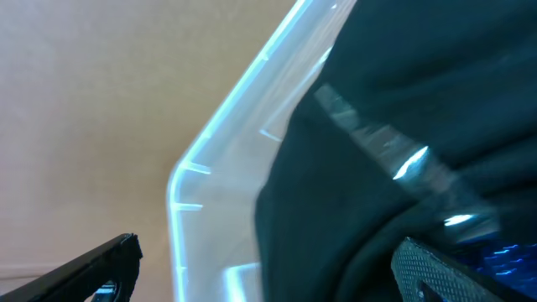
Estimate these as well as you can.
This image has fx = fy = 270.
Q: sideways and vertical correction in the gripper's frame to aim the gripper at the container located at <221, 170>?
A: 43 mm left, 52 mm down.
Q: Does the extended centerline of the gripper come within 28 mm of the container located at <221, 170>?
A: Nope.
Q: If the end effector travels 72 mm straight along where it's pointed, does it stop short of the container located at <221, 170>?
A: Yep.
